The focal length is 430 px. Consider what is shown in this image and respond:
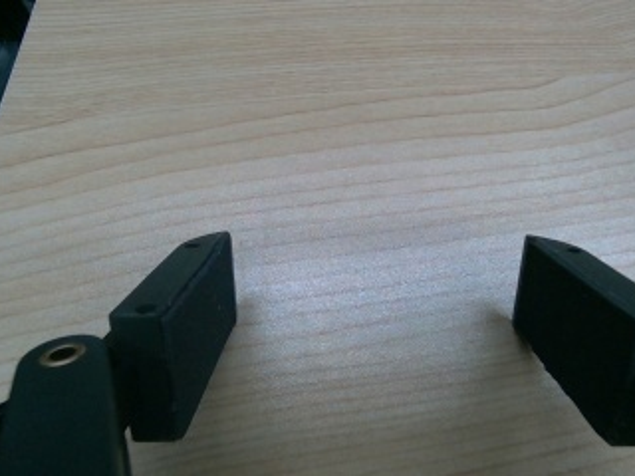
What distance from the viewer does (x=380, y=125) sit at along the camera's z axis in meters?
0.138

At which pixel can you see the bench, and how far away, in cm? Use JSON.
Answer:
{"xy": [362, 119], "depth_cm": 13.9}

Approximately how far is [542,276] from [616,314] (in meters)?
0.019

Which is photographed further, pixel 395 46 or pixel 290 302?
pixel 395 46

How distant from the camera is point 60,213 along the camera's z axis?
127 millimetres

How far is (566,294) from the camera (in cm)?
7.6

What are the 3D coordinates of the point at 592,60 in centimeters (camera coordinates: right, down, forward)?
(9.9, -6.4, 15.0)

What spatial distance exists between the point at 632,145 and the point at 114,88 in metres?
0.172

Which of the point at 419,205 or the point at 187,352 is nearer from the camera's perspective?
the point at 187,352

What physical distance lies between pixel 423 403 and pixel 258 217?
0.066 metres

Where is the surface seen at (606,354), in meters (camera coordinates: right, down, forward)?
(0.046, 0.019, 0.067)

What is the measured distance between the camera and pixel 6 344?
0.109m

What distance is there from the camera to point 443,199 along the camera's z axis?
0.124 m

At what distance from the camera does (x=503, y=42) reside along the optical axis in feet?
0.512

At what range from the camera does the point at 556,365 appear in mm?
79

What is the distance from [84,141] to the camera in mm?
140

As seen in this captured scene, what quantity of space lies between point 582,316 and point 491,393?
3.6 centimetres

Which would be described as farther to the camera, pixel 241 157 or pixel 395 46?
pixel 395 46
